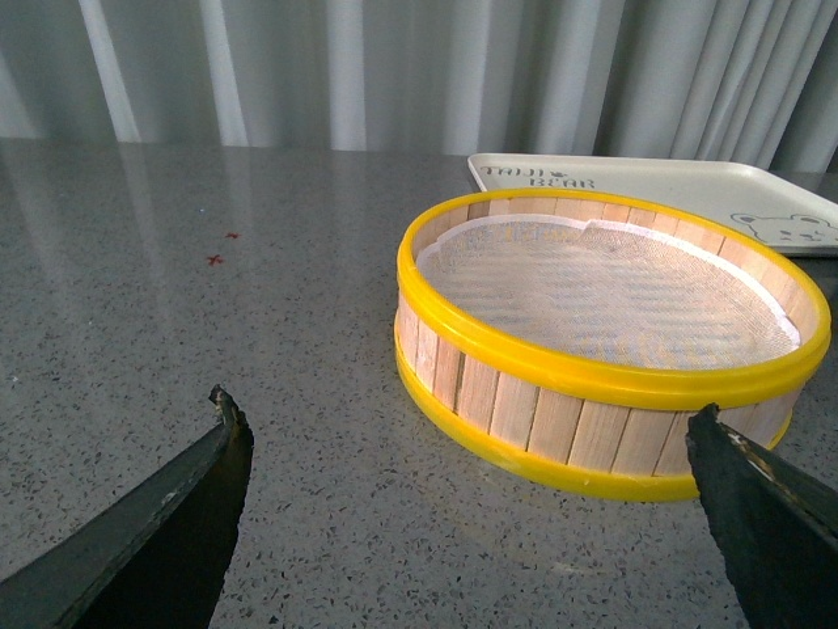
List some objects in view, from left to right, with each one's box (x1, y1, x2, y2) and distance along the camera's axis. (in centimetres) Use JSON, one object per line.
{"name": "yellow-rimmed wooden basket", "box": [394, 189, 830, 501], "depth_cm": 21.2}
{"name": "white plastic tray", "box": [467, 153, 838, 257], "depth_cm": 56.3}

